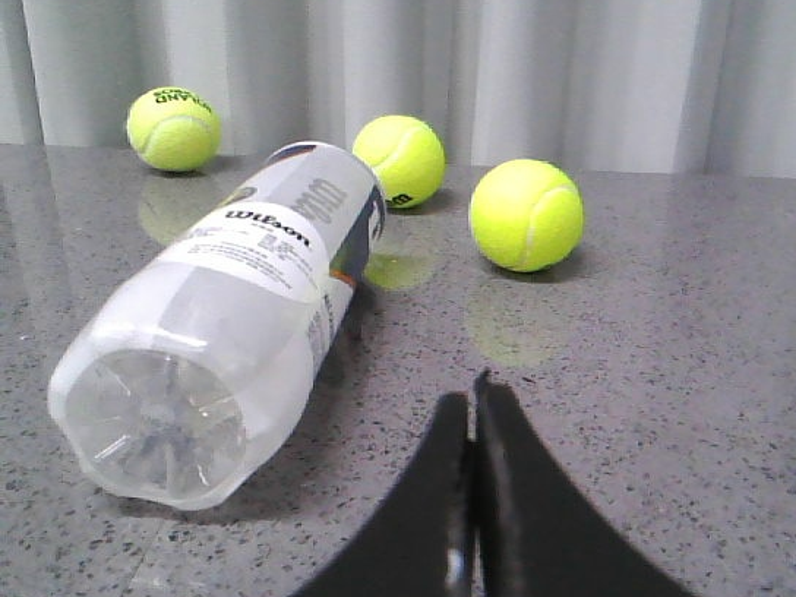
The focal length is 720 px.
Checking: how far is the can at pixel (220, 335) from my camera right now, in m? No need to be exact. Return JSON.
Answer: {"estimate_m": 0.22}
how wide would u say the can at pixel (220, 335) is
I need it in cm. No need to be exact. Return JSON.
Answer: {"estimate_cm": 7}
